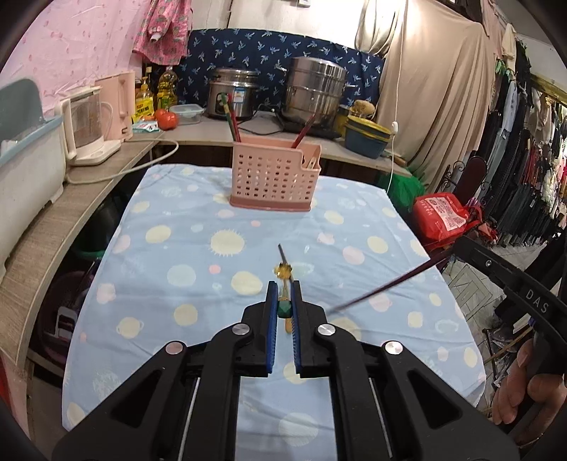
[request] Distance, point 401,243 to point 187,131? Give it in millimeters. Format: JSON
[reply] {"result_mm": 849}
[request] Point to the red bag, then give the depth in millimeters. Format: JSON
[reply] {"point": [443, 216], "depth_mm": 942}
